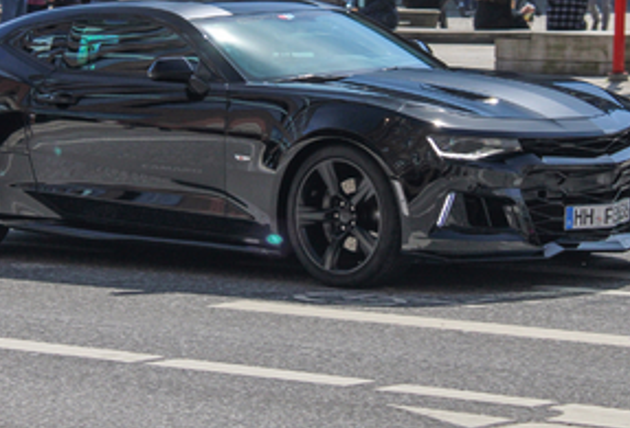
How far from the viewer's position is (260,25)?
32.8ft

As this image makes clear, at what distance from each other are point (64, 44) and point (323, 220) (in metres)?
1.95

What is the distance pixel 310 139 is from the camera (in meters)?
9.00

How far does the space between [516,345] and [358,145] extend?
59.1 inches

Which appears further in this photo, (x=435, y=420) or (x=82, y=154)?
(x=82, y=154)

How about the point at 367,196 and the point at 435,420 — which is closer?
the point at 435,420

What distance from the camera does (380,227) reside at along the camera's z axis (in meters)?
8.83

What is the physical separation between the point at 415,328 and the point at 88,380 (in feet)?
5.08

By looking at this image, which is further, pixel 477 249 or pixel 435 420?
pixel 477 249

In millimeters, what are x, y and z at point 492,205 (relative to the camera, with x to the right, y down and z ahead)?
(765, -38, 8686)

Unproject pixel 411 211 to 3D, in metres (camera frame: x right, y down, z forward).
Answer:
(0.42, -0.01, 8.71)

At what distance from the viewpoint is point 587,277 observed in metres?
9.42

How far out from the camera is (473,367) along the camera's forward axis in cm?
729

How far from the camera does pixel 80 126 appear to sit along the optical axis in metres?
9.87

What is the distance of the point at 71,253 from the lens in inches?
416

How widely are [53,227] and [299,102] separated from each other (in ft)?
5.36

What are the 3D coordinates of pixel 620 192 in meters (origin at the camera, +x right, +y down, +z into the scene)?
(1.37, -0.10, 9.09)

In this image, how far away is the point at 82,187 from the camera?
987cm

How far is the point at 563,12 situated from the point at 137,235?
1517 centimetres

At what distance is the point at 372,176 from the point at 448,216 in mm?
388

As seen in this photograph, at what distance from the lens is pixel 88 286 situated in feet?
30.7
